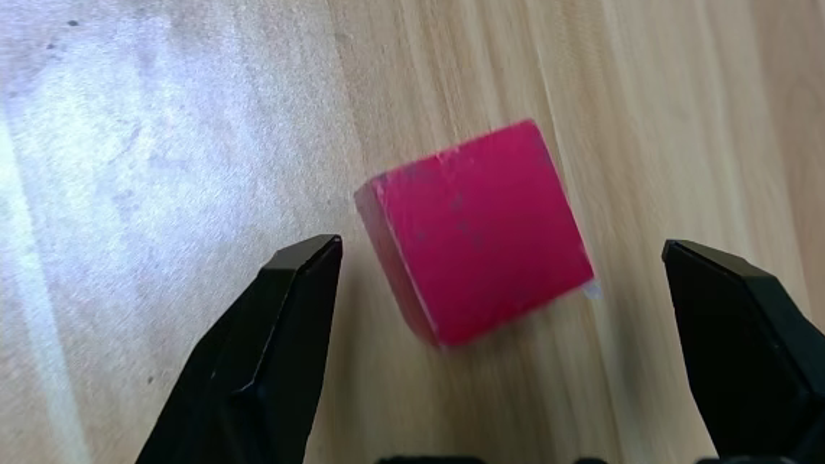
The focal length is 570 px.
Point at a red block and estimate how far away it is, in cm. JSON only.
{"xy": [470, 226], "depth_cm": 11.4}
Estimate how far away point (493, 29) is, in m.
0.17
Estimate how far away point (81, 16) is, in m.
0.14
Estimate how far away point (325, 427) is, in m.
0.15
